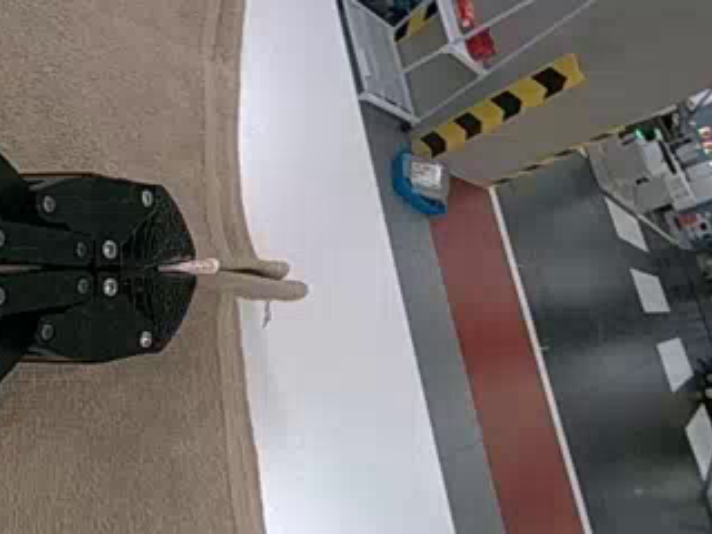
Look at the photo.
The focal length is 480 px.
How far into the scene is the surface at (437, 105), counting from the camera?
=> ~222.0 cm.
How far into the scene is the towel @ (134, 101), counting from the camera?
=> ~28.8 cm.
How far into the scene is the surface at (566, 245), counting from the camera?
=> ~405.4 cm.
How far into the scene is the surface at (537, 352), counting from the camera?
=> ~281.5 cm.
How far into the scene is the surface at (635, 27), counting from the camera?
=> ~175.2 cm.
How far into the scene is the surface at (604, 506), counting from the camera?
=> ~287.5 cm.
